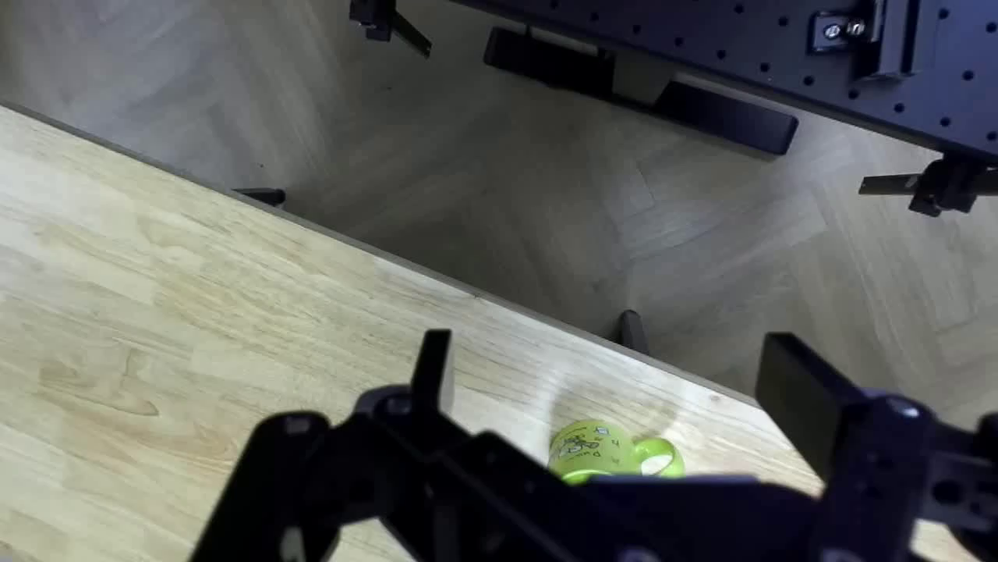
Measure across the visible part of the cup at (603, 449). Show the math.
True size ≈ 10.6 cm
Endpoints: (549, 453), (673, 445)
Size in the image = sqrt((673 - 549)^2 + (453 - 445)^2) = 124 px
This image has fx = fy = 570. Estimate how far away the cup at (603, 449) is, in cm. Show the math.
Depth = focal length * true size / size in the image = 570 * 10.6 / 124 = 48.7 cm
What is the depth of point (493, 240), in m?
1.239
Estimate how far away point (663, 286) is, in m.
1.188
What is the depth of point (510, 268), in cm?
124.1
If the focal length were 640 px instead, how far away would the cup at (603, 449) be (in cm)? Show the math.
Depth = focal length * true size / size in the image = 640 * 10.6 / 124 = 54.7 cm
